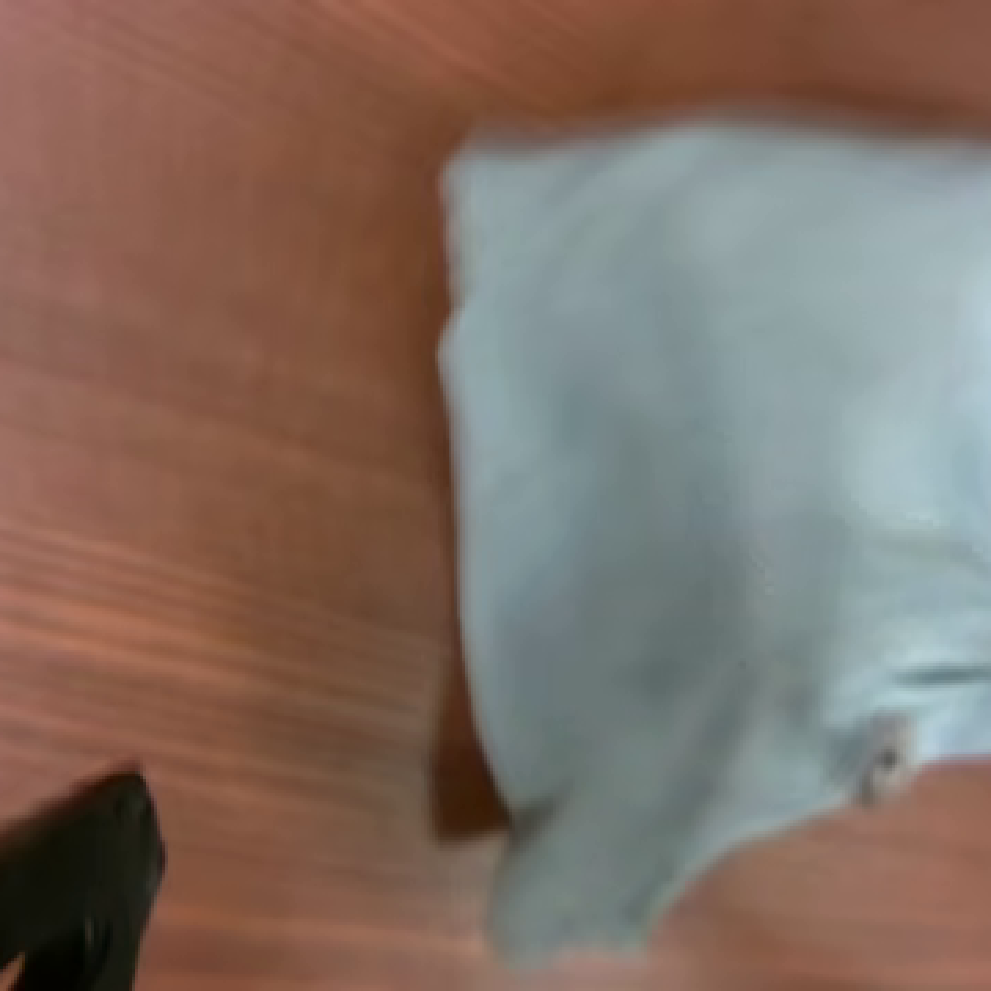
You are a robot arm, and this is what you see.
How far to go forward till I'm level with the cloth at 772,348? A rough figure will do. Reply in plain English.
Counting only the direction the gripper points, the cloth at 772,348 is ahead of the jaw tips by 7 inches.

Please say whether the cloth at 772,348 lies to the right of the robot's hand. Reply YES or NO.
YES

